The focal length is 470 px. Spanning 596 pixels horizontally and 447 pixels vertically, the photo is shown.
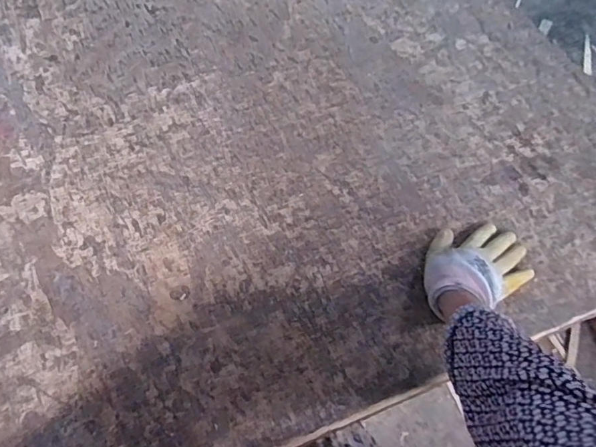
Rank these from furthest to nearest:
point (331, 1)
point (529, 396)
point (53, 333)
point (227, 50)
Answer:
point (331, 1) → point (227, 50) → point (53, 333) → point (529, 396)

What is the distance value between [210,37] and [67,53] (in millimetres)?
268

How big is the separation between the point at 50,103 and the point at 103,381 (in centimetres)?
47.9

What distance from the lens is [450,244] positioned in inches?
29.23

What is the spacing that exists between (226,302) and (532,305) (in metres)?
0.438

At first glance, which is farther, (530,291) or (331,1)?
(331,1)

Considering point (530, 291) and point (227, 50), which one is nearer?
point (530, 291)

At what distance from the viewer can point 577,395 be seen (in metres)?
0.397

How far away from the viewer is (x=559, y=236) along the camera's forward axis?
2.620ft

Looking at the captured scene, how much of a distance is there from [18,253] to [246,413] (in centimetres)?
38.3

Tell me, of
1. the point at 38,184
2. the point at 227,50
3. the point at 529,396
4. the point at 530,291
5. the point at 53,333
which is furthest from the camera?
the point at 227,50

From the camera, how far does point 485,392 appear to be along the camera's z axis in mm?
491

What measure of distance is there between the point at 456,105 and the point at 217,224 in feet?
1.657

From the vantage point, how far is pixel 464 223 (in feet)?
2.536

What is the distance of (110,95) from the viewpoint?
0.777 m

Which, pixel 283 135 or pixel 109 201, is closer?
pixel 109 201

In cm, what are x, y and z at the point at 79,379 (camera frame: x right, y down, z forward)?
(-27.6, 19.5, 55.7)

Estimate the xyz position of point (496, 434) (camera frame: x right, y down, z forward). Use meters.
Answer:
(0.163, 0.179, 0.435)

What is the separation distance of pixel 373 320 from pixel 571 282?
312 millimetres

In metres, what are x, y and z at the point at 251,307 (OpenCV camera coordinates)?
(-0.069, 0.115, 0.645)

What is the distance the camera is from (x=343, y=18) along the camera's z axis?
0.979m

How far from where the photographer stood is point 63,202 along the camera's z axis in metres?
0.663

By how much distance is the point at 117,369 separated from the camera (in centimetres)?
57.3
